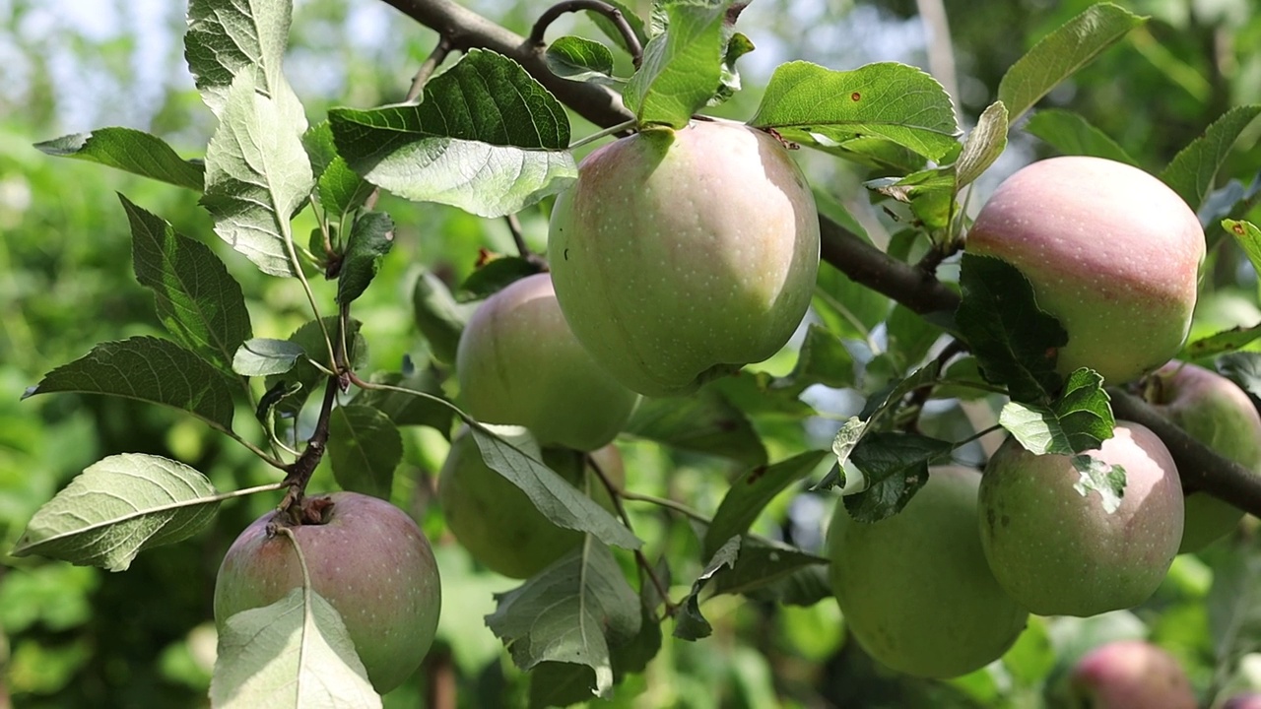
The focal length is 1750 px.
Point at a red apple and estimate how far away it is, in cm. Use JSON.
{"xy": [1099, 257], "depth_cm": 53.8}
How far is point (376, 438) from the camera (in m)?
0.595
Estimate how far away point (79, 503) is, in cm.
49.5
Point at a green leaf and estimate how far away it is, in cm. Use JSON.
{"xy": [465, 140], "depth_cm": 49.2}
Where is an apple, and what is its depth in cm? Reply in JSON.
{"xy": [684, 254], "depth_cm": 49.7}
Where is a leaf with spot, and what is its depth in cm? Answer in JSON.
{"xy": [121, 511], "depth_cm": 50.5}
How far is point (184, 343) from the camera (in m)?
0.550
